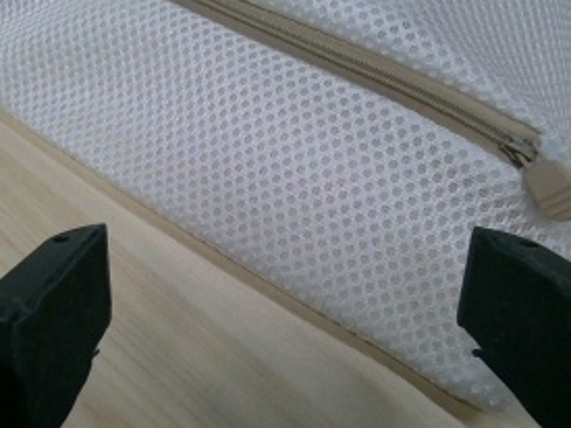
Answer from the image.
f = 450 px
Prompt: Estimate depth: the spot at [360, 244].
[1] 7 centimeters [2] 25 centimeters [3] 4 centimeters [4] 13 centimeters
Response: [4]

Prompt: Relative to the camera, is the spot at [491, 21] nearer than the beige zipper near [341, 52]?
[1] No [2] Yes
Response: [1]

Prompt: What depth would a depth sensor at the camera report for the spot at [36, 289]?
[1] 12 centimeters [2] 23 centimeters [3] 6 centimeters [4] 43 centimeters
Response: [3]

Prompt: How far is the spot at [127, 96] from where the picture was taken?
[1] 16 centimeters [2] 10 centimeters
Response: [1]

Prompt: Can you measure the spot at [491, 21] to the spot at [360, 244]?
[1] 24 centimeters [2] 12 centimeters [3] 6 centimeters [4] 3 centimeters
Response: [2]

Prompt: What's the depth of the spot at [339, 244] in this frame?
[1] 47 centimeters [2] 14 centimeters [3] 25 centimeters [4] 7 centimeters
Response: [2]

